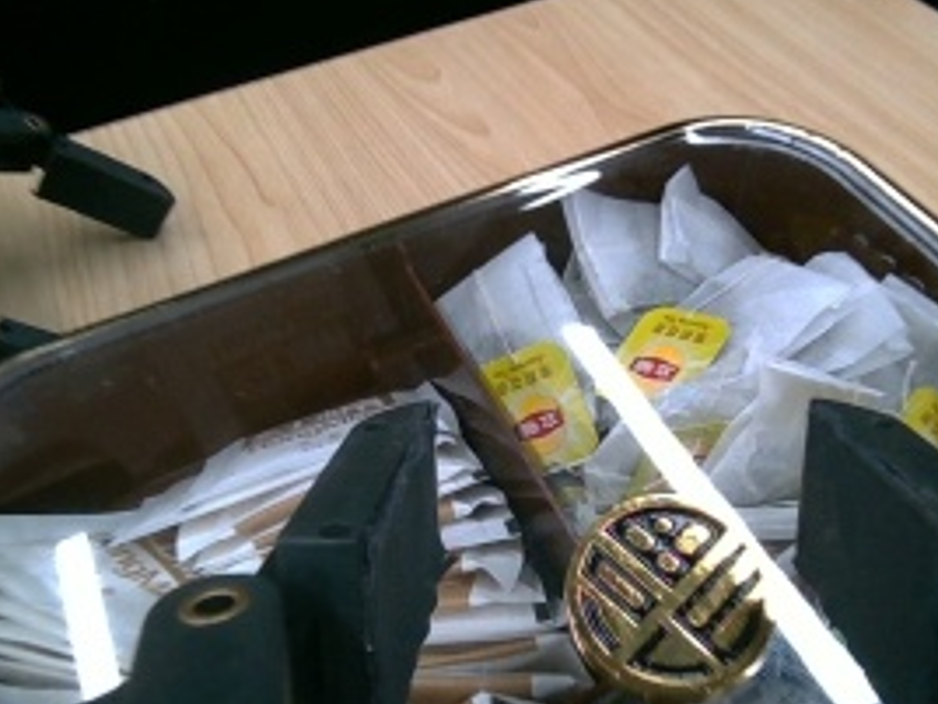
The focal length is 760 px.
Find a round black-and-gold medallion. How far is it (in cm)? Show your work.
Location: (666, 611)
Endpoints: (575, 555), (766, 651)
Span in the image = √((766 − 575)² + (651 − 555)²) = 214 px
Real span ≈ 3.1 cm
Distance from the camera = focal length × real span / span in the image = 760 × 3.1 / 214 = 11.0 cm
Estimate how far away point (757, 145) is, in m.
0.23
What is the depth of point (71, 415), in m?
0.18
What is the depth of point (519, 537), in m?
0.17
